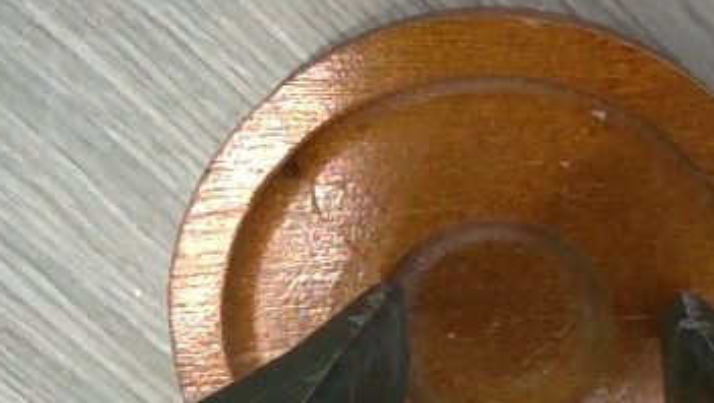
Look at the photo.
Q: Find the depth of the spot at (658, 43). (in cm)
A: The spot at (658, 43) sits about 13.8 centimetres away.
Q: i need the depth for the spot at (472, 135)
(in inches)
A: The camera is 5.6 inches from the spot at (472, 135).
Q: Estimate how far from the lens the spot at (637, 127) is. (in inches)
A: Depth: 5.4 inches.
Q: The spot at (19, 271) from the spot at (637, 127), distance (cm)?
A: 11.1 centimetres or so.
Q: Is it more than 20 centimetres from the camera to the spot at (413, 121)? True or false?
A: false
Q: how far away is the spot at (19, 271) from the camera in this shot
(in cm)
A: Looks like 17.1 centimetres.
